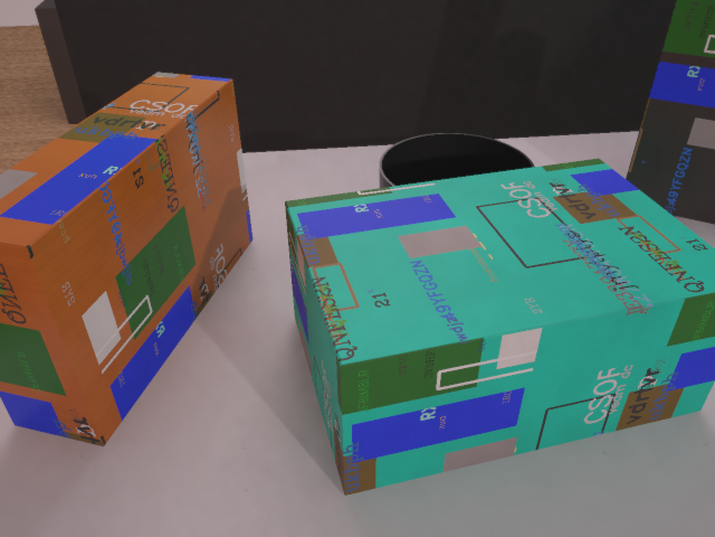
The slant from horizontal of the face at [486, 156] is 88°.
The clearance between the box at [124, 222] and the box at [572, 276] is 6.5 cm.
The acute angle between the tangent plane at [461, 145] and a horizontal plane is 89°.
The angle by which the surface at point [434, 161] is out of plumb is 2°.
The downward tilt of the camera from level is 36°.
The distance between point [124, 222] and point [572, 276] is 23.0 cm.
